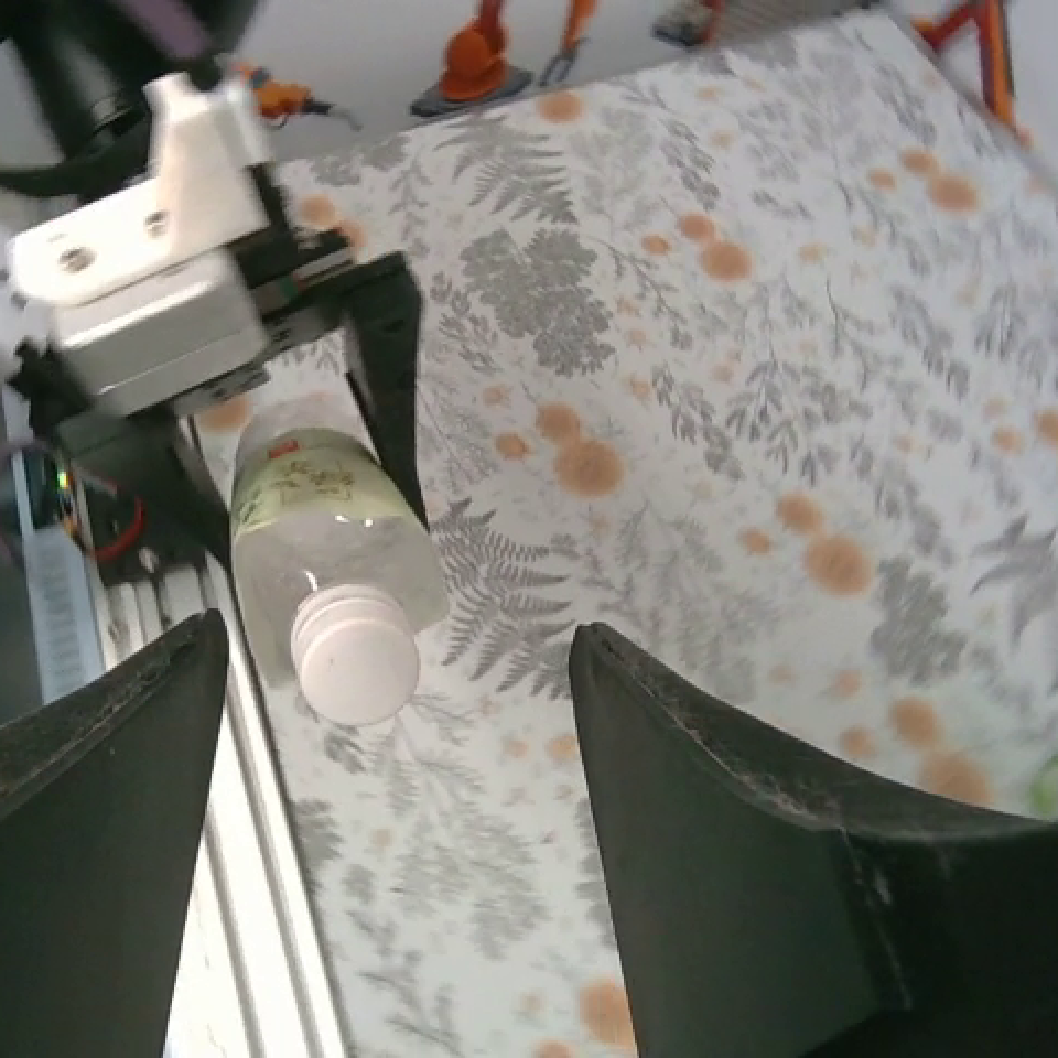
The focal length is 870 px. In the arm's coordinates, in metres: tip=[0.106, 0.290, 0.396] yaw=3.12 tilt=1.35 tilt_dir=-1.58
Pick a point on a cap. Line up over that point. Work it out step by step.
Cap: pixel (355, 664)
Where the gripper would land: (445, 874)
Offset right in the picture ≈ -0.014 m
Offset up in the picture ≈ 0.014 m
Picture right, in the arm's axes = (cos(yaw), sin(yaw)) = (cos(3.12), sin(3.12)) = (-1.000, 0.022)
Picture up, in the arm's axes = (-sin(yaw), cos(yaw)) = (-0.022, -1.000)
Move = offset right × picture right + offset up × picture up = -0.014 × (-1.000, 0.022) + 0.014 × (-0.022, -1.000) = (0.014, -0.014) m
Target = tip + move = (0.106, 0.290) + (0.014, -0.014) = (0.120, 0.276) m
Distance to move = √(0.014² + (-0.014)²) = 0.01980 m
Lined up before moving (within 0.02 m)? 0.01980 < 0.02, so yes
